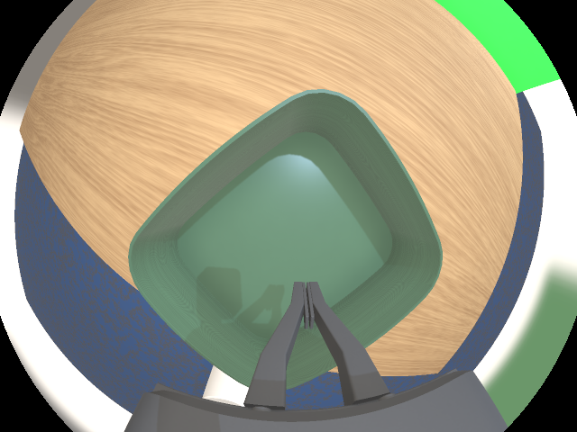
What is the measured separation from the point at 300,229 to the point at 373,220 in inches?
3.33

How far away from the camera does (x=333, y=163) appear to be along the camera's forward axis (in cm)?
19.3

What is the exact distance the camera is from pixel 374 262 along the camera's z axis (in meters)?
0.206

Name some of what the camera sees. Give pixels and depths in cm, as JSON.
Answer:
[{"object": "bin", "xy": [287, 233], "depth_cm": 19.7}]

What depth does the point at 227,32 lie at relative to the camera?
6.65 inches

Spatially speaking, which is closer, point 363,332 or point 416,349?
point 363,332

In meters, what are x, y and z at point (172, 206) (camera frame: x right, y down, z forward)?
(-0.085, -0.007, 0.121)

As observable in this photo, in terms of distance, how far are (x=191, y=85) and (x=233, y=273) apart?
23.7cm

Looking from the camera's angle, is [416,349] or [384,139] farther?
[416,349]

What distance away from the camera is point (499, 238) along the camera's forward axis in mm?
229

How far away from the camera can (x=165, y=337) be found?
0.973 m

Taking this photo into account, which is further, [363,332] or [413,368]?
[413,368]

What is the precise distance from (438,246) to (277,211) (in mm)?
157

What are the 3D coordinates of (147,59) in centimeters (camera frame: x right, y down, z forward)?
(-22.0, -24.4, 16.3)

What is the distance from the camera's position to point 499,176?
215mm

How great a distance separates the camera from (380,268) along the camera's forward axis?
0.207 m

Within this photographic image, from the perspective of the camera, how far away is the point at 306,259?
0.659 feet

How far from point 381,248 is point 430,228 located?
88mm
